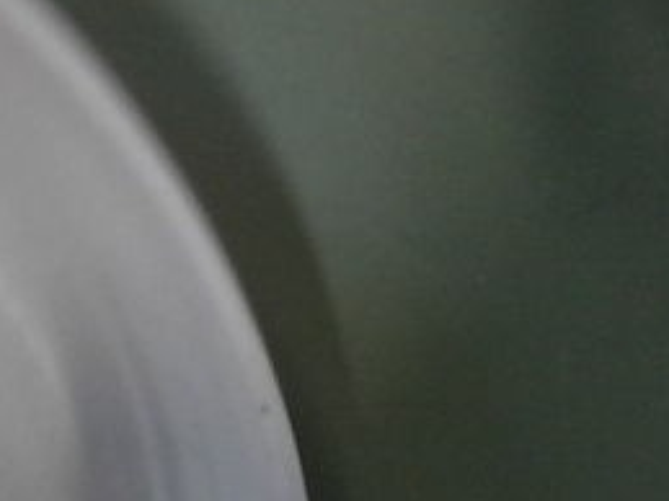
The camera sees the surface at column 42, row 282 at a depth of 0.156 meters.
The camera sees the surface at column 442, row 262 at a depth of 0.180 meters.
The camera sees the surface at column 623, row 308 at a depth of 0.184 meters.
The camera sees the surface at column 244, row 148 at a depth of 0.175 meters.
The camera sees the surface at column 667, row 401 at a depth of 0.187 meters.
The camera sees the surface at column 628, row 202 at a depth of 0.181 meters.
